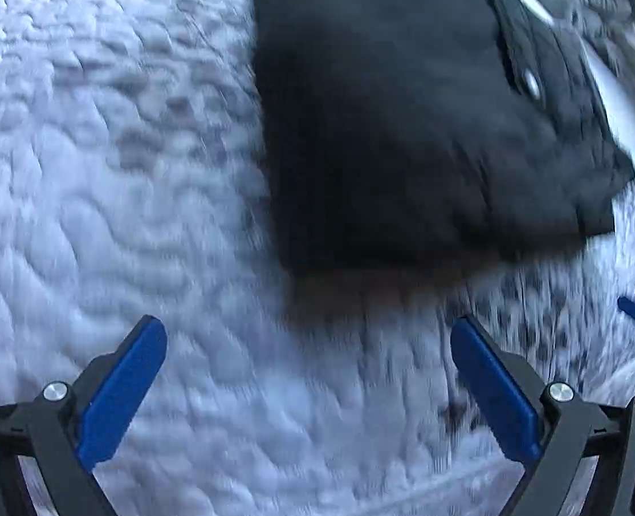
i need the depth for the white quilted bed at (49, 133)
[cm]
13.2 centimetres
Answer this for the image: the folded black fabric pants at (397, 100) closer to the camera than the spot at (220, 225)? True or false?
true
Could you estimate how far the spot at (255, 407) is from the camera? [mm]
145 millimetres
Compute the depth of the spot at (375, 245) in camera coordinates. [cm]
13.8 centimetres
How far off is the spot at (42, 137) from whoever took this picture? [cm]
13.0 centimetres
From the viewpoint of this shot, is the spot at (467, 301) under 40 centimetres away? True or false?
true
